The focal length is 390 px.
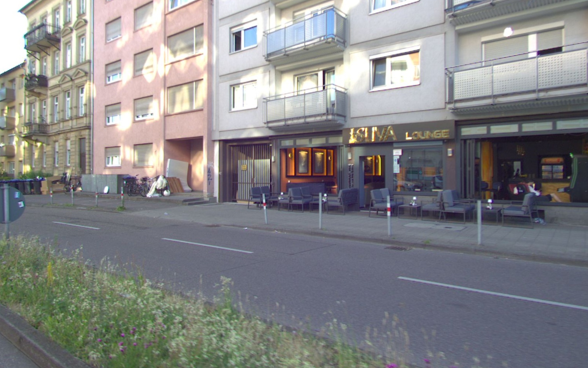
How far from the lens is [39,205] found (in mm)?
19669

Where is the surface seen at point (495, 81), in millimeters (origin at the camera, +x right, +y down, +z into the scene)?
(6117, -3036, 12181)

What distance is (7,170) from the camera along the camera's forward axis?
125ft

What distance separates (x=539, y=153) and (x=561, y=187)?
3512mm

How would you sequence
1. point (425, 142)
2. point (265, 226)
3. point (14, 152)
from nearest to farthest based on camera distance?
point (265, 226) < point (425, 142) < point (14, 152)

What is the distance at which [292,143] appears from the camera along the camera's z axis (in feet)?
56.8

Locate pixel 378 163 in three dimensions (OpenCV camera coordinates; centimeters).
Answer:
(558, -134, 2613)

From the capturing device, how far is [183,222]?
13.5 metres

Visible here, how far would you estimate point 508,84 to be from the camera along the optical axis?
11173 mm

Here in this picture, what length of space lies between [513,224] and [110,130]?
2425cm

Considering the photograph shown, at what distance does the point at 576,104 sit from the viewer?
11.1 m

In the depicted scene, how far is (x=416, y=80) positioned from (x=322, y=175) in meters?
7.91

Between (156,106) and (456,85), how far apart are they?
1698cm

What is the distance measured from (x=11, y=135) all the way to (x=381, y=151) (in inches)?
1561

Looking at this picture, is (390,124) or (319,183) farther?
(319,183)

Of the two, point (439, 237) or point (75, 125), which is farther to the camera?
point (75, 125)

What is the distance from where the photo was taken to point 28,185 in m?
26.8

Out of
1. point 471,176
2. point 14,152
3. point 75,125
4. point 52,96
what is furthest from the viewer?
point 14,152

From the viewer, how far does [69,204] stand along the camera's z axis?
20.4m

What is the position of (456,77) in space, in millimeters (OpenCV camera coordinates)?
(4947, -3184, 12140)

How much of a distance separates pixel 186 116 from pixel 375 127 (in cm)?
1081

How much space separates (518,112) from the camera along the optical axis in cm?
1184
